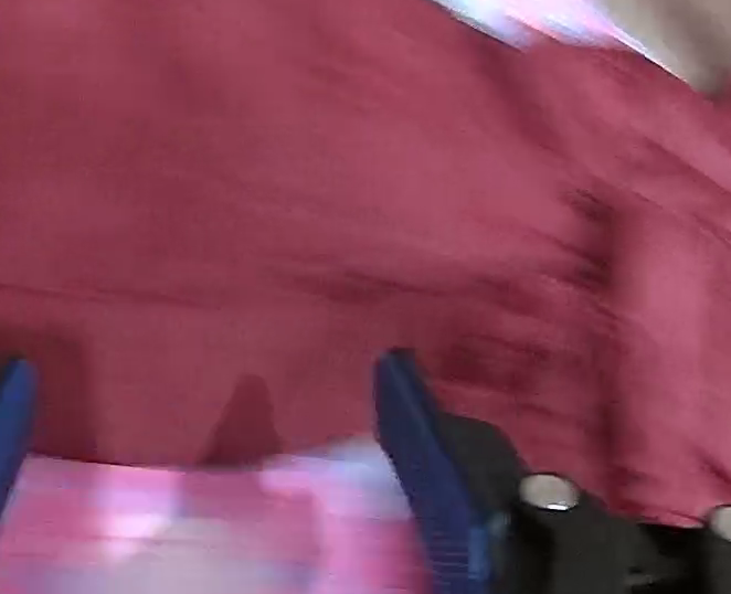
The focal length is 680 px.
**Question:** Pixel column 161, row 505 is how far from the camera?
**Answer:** ~161 millimeters

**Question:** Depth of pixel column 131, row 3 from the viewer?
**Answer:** ~201 millimeters

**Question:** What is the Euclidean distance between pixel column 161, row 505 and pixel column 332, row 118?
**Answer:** ~124 millimeters

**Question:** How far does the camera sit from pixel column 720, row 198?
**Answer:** ~328 millimeters

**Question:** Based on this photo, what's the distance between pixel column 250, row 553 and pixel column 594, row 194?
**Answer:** ~200 millimeters

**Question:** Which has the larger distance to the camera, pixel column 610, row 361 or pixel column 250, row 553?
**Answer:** Pixel column 610, row 361

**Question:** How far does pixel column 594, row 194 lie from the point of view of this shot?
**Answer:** ~280 millimeters

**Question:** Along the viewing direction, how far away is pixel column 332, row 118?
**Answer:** ~206 millimeters

